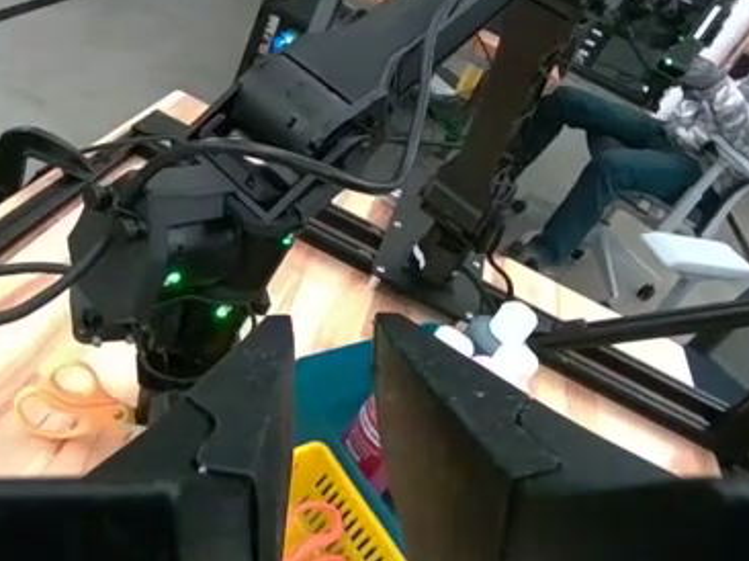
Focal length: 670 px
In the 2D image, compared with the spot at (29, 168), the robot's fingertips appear lower.
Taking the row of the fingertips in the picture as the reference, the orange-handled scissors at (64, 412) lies below it.
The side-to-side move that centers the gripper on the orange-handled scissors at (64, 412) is 16.7 cm to the left.
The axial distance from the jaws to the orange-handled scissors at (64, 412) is 30.7 cm.
